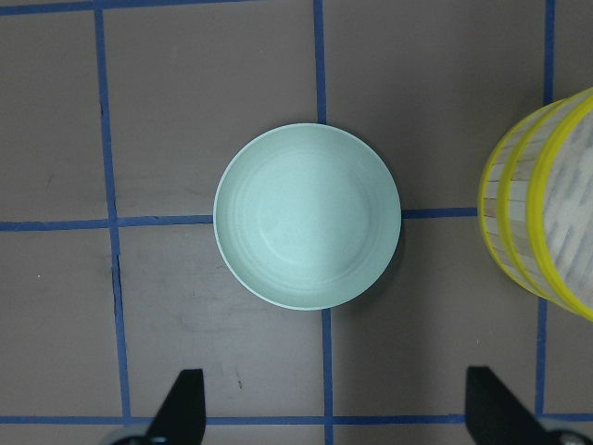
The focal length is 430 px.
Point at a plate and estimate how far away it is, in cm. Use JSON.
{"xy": [308, 214], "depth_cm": 48.0}
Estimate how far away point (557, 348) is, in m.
0.484
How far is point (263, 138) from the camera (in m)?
0.453
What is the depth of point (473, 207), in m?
0.473
